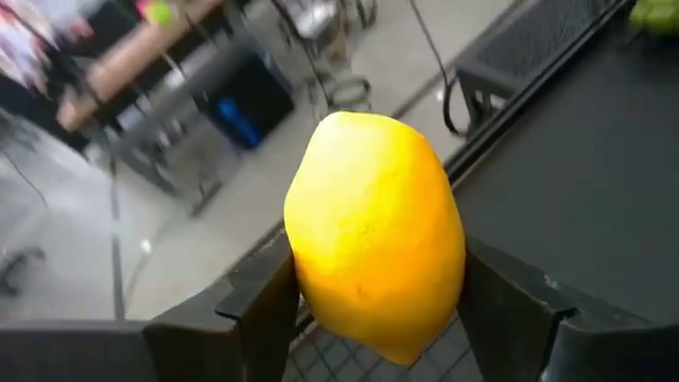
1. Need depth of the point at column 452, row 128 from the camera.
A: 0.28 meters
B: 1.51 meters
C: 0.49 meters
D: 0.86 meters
B
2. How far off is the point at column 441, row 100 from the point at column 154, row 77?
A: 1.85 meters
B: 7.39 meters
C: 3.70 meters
A
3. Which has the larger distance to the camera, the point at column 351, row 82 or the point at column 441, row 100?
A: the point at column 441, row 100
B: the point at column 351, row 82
B
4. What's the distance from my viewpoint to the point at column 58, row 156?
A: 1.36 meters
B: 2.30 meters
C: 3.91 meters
C
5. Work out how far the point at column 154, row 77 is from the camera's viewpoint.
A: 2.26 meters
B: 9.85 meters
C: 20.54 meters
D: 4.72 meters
A
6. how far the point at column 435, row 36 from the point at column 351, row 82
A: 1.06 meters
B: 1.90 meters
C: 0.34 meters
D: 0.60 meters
D
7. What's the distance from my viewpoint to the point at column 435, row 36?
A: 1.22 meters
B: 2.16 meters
B
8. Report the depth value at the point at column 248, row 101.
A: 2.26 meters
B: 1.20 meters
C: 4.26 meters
A
